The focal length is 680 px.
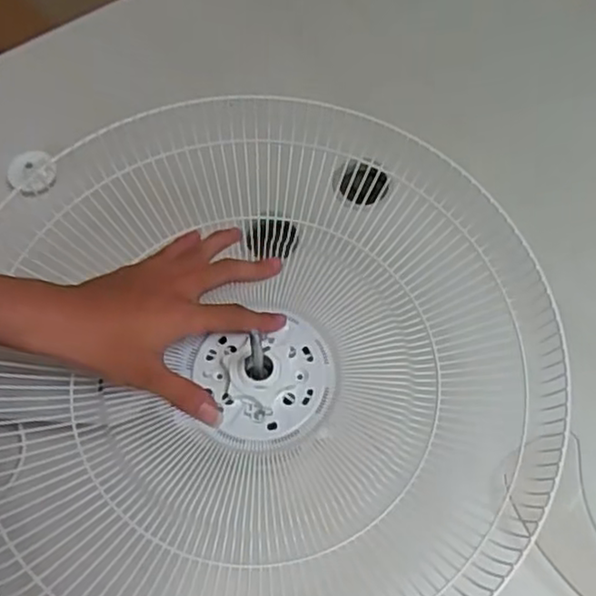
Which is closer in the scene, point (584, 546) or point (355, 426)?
point (355, 426)

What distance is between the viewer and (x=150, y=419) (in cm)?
51.0

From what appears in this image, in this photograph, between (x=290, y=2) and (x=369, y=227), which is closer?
(x=369, y=227)

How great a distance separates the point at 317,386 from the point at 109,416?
156 millimetres

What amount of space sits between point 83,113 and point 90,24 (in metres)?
0.158

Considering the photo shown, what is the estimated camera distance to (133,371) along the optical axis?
47.6 centimetres

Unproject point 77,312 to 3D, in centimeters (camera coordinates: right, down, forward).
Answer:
(-14.1, 1.0, 45.1)

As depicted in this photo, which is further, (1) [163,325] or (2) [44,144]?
(2) [44,144]

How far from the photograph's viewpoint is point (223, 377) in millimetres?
523

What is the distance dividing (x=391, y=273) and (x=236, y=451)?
190mm

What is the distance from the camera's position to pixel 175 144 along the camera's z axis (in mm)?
585

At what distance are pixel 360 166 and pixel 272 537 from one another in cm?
30.3

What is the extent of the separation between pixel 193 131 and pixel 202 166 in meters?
0.030

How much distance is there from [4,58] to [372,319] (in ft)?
2.014

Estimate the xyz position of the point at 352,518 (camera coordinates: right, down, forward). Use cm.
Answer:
(3.9, 15.8, 47.6)

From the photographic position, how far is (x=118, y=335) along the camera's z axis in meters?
0.457

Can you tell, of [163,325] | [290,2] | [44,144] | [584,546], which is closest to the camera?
[163,325]

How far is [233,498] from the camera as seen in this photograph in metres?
0.483

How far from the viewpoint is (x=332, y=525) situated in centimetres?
47.3

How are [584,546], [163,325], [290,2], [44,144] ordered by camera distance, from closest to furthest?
[163,325]
[584,546]
[44,144]
[290,2]

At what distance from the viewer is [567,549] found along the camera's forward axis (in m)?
0.570

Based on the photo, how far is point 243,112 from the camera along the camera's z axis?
565 mm

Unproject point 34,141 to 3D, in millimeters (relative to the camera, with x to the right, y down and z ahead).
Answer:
(-284, -167, 769)
